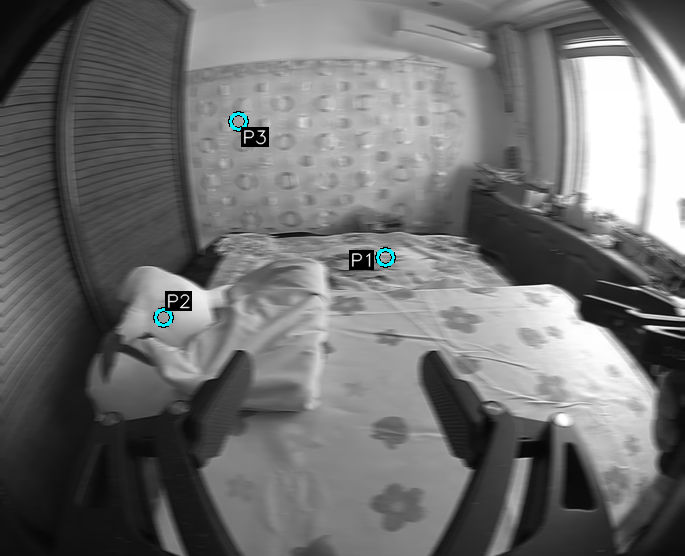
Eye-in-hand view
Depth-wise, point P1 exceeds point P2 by 76.9 centimeters.
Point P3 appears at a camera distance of 162.8 centimeters.
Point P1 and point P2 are 99.0 centimeters apart.
